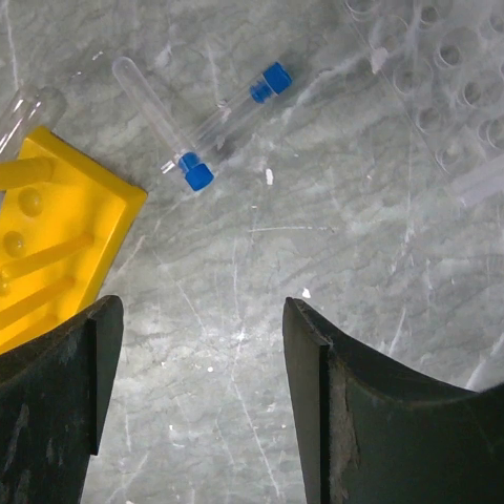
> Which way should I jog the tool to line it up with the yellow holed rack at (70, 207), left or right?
left
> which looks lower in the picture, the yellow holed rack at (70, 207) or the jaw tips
the jaw tips
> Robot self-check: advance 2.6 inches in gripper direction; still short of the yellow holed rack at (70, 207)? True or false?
true
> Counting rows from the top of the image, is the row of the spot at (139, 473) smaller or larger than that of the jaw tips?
larger
